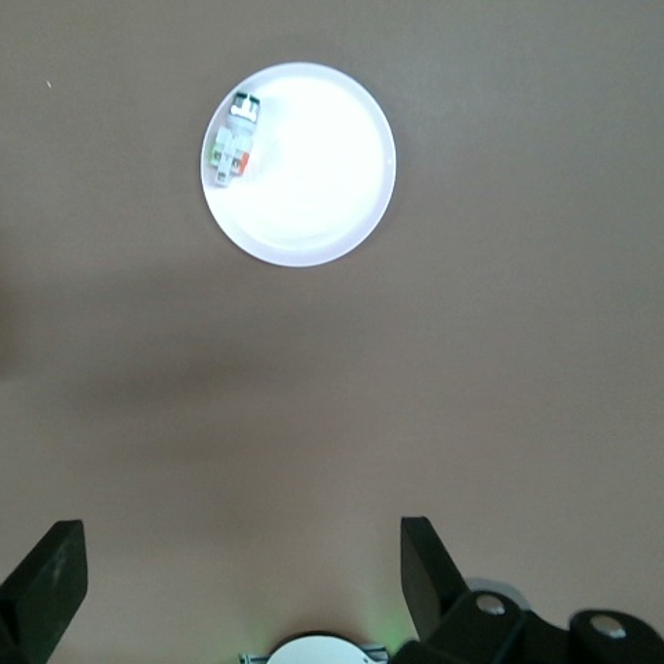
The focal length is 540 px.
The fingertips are 40.6 cm off the table.
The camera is 54.6 cm above the table.
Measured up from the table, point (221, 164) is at 3.8 cm.
